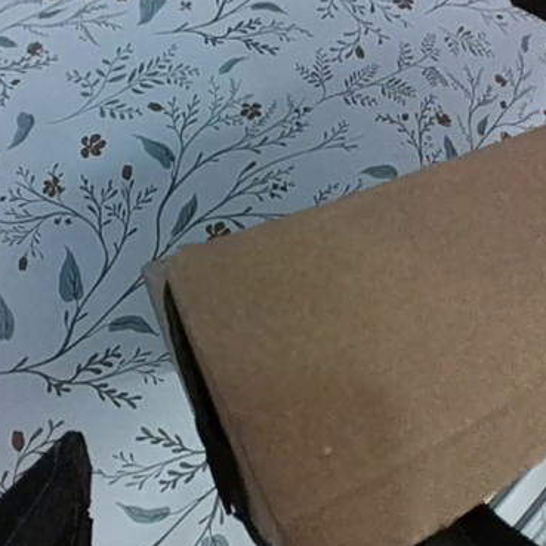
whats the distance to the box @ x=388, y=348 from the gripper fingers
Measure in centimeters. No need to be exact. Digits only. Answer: 4
